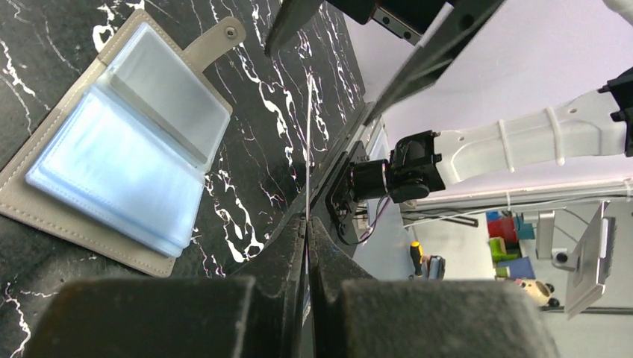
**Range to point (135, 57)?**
Approximately 211 millimetres

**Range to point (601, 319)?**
Approximately 2488 millimetres

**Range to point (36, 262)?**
Approximately 157 millimetres

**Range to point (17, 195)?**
Approximately 153 millimetres

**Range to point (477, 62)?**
Approximately 632 millimetres

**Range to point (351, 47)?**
Approximately 660 millimetres

